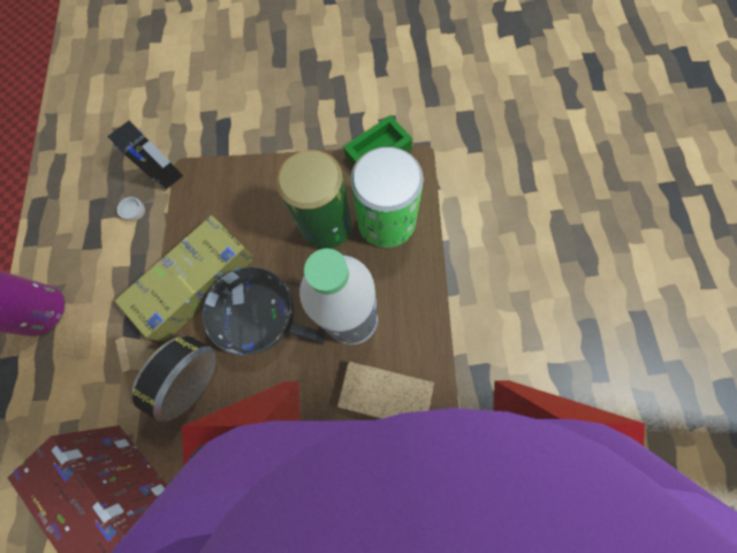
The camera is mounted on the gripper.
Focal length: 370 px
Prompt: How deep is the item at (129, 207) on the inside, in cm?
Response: 1.0

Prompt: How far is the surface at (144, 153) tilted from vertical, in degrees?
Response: 0

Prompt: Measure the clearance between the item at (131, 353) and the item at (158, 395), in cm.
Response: 2.3

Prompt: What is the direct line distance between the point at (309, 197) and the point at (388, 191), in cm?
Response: 7.9

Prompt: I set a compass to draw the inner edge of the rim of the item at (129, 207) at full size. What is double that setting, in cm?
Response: 2.8

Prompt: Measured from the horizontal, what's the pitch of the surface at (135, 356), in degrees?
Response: 90

